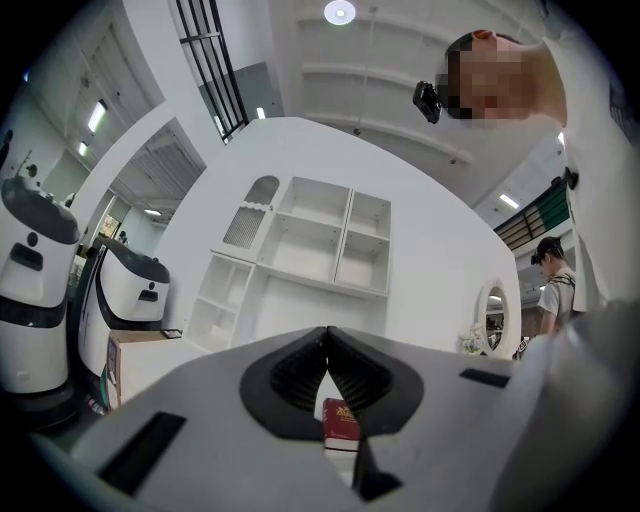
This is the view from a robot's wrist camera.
camera to the surface at x=457, y=234 distance pls approx. 46.1 inches
What is the depth value of the surface at x=277, y=144? approx. 63.4 inches
Estimate the true distance between the surface at x=457, y=234 and the surface at x=277, y=280. approx. 64.9 inches
